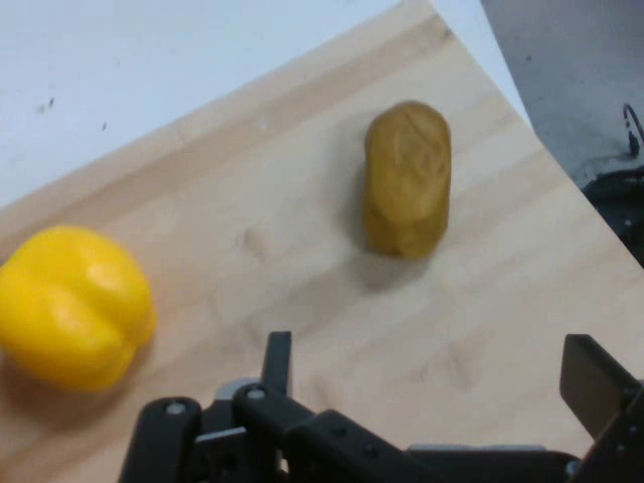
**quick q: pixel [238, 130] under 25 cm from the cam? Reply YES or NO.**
NO

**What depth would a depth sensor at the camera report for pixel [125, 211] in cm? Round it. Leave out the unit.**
39

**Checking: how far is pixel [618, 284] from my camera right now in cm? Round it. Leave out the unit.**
36

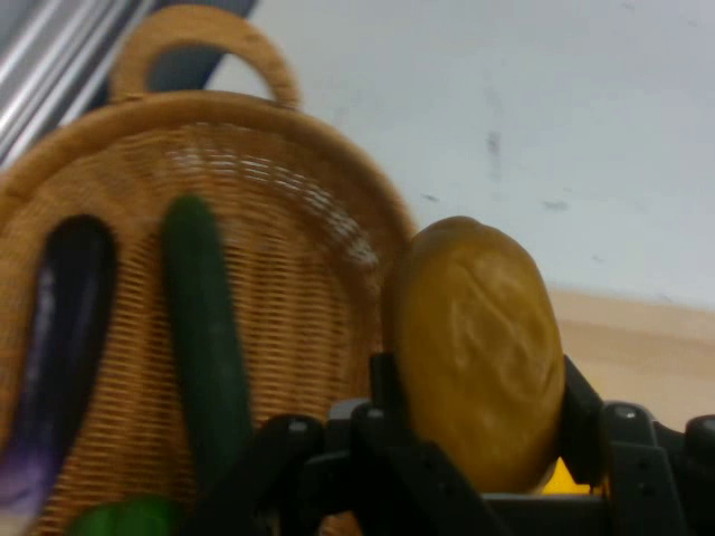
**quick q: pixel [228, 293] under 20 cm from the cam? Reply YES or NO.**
NO

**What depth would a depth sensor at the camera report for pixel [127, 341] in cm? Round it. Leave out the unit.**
40

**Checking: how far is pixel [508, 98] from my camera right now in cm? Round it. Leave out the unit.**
48

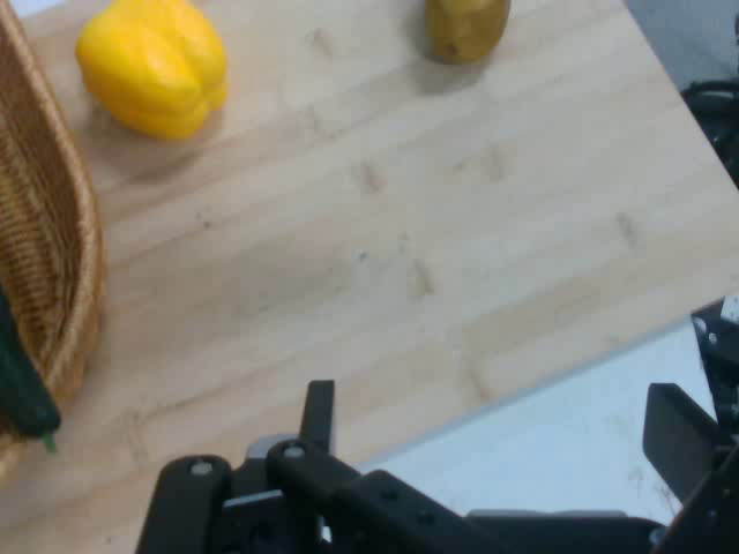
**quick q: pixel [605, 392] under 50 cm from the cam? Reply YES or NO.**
YES

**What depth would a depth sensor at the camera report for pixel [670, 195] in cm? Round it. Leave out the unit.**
42

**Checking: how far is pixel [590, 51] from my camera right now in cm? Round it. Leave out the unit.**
45

